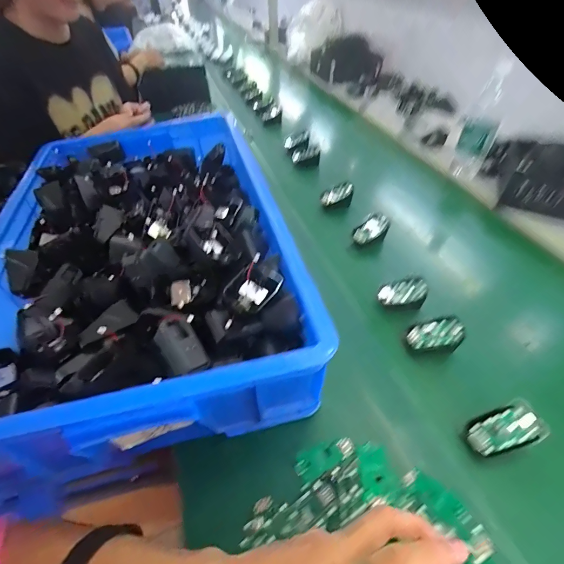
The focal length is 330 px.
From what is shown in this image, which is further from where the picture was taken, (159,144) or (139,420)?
(159,144)

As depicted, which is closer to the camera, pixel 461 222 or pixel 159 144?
pixel 159 144

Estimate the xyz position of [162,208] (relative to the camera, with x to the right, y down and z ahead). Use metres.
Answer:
(-0.182, -0.111, 0.504)

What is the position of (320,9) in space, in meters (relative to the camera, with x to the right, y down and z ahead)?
(0.207, -1.459, 1.776)

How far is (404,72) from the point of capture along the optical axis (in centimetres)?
143.8

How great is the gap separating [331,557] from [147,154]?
79.2cm

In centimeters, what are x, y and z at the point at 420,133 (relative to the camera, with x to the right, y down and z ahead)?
(41.4, -44.4, 99.4)

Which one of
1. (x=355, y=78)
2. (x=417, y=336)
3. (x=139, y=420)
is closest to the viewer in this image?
(x=139, y=420)

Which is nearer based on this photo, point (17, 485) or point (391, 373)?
point (17, 485)

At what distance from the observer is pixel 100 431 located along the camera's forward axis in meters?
0.291

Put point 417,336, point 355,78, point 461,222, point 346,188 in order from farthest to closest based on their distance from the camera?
point 355,78, point 461,222, point 346,188, point 417,336

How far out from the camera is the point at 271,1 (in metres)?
1.779

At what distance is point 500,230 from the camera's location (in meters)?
0.790

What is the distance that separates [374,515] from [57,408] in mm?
258

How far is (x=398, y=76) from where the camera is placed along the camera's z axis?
1.325 meters

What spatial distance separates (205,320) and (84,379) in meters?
0.124

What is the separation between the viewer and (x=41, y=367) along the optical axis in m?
0.344

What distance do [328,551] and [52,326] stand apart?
1.239ft

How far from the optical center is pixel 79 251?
502mm

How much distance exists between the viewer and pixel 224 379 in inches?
11.57

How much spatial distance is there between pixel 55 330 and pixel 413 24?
1.592 meters

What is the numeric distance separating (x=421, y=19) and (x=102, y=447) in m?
1.686

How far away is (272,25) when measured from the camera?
189.5 centimetres
